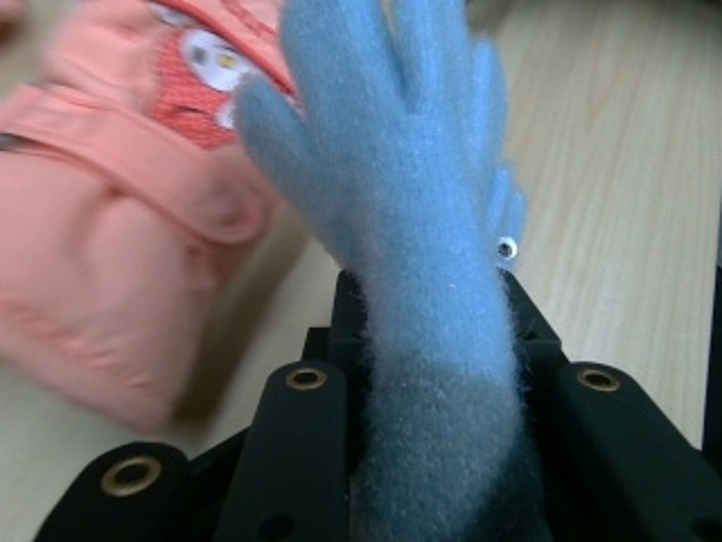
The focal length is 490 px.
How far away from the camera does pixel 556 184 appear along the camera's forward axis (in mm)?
205

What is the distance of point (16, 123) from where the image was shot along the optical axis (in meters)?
0.126

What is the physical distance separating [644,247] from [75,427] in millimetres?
215

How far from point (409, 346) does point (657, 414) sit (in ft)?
0.118

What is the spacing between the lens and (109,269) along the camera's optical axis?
11.7 cm

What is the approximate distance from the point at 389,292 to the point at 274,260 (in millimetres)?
96

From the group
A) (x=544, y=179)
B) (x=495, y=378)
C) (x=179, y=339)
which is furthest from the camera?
(x=544, y=179)

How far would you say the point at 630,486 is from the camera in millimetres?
52

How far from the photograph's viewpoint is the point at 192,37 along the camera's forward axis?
0.154 metres

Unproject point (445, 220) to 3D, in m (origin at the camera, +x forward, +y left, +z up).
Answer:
(0.085, -0.015, 0.009)

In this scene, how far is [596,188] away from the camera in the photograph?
208 millimetres

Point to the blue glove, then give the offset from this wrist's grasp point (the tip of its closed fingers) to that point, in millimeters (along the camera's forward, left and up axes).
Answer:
(409, 213), offset (-27, 5, 18)

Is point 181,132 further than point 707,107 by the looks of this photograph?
No

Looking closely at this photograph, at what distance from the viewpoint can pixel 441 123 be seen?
3.58 inches

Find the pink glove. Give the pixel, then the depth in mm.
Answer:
[71, 226], 116 mm

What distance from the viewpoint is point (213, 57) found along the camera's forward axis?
0.157 m

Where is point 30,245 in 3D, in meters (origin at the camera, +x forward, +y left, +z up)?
(0.111, 0.073, 0.006)

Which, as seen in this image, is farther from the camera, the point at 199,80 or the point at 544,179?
the point at 544,179

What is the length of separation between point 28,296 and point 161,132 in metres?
0.054
